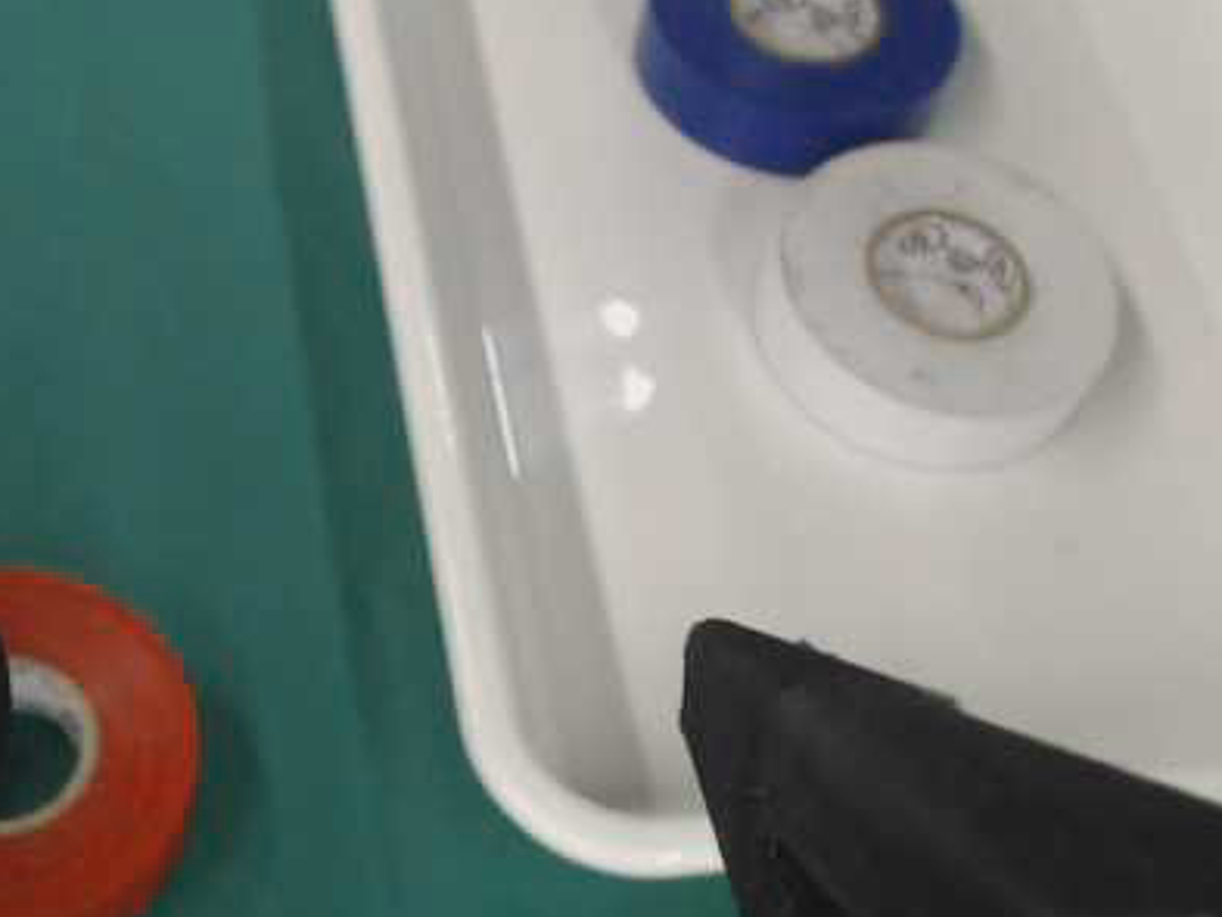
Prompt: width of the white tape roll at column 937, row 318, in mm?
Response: I'd estimate 74 millimeters.

